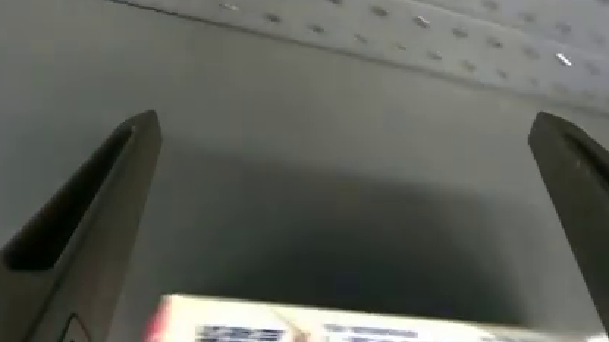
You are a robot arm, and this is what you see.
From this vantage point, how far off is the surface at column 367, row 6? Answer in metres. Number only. 0.250
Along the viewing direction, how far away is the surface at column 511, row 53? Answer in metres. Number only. 0.286
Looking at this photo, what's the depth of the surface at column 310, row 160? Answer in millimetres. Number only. 234
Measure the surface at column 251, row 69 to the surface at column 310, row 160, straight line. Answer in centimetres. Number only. 5.7
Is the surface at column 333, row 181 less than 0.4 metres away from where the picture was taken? Yes
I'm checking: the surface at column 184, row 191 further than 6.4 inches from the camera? Yes
